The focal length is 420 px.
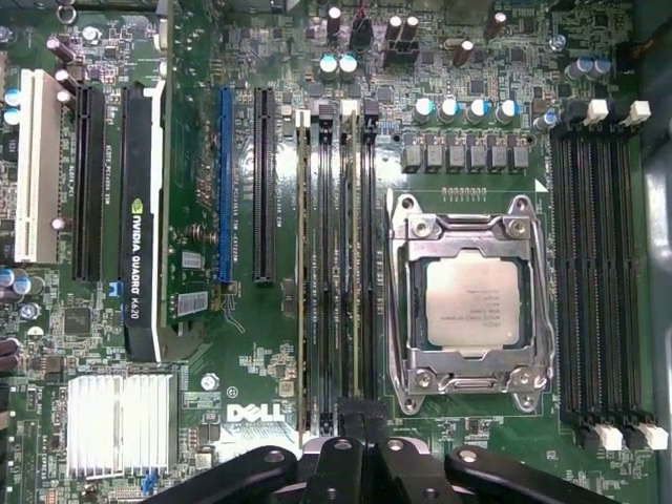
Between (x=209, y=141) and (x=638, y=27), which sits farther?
(x=638, y=27)

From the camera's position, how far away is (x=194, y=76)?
0.149 m

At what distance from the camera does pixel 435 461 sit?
0.104 m

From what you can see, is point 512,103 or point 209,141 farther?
point 512,103

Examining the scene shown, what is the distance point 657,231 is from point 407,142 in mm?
129

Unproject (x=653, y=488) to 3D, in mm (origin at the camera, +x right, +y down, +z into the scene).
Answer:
(151, 109, 195)

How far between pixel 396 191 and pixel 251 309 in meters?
0.088

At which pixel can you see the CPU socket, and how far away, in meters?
(473, 305), 0.190 meters

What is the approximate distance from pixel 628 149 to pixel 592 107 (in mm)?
35

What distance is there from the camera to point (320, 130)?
0.186 meters

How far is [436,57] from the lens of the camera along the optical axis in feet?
0.671

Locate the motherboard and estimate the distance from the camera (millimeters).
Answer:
(243, 63), 201 millimeters

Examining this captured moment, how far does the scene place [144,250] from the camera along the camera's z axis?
4.94 inches

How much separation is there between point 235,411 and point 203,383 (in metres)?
0.020

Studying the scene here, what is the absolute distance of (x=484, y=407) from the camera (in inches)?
7.66

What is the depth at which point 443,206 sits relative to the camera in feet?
0.655

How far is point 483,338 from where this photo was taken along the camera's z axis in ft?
0.623

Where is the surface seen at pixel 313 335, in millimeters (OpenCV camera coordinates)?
(-10, 36, 192)

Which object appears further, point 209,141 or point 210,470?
point 209,141
